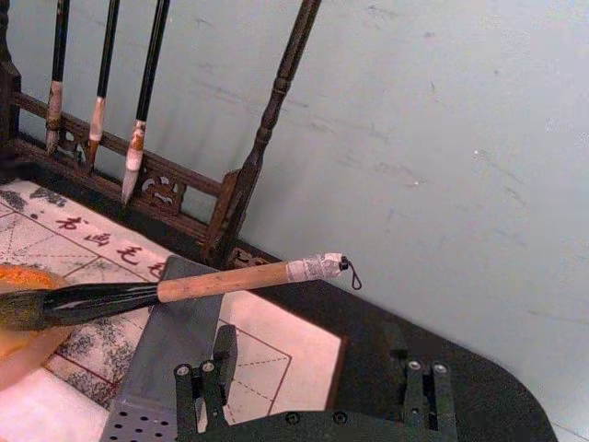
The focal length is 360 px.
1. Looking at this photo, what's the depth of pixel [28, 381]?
222 mm
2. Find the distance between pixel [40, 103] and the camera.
326 mm
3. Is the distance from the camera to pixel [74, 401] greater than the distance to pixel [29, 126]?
no
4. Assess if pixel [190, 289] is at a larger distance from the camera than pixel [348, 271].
no
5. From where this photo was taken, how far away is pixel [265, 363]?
303 mm
